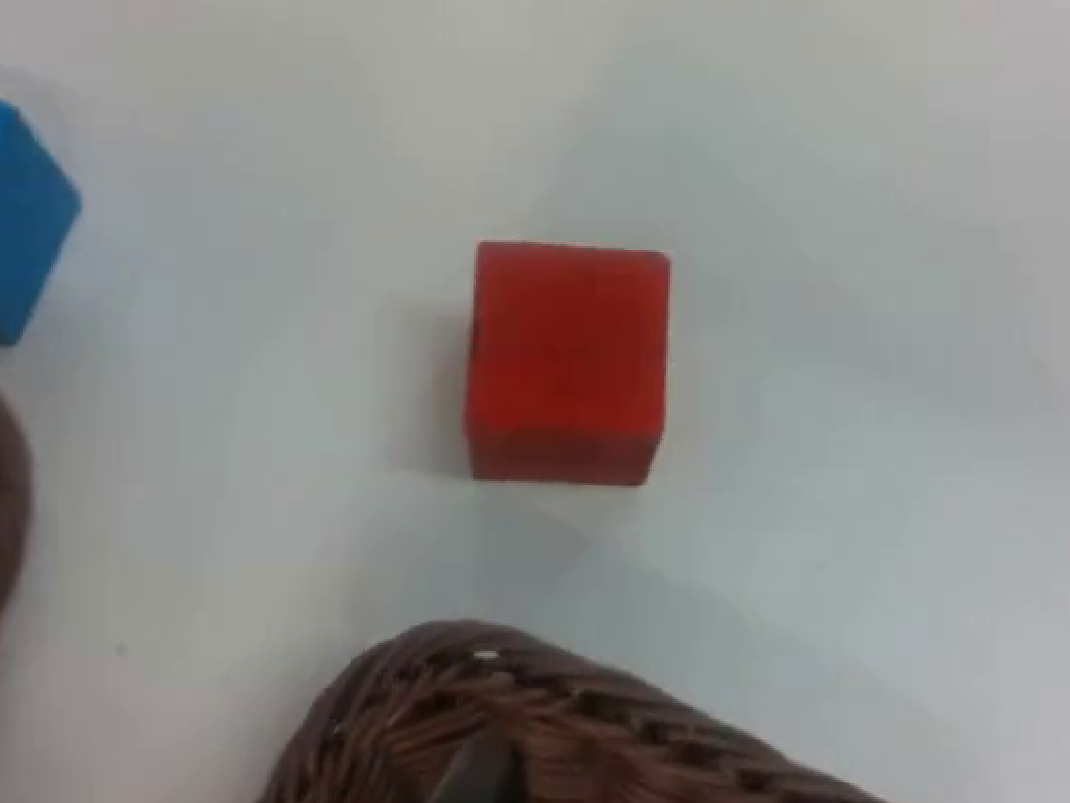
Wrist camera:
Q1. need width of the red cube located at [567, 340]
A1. 4.7 cm

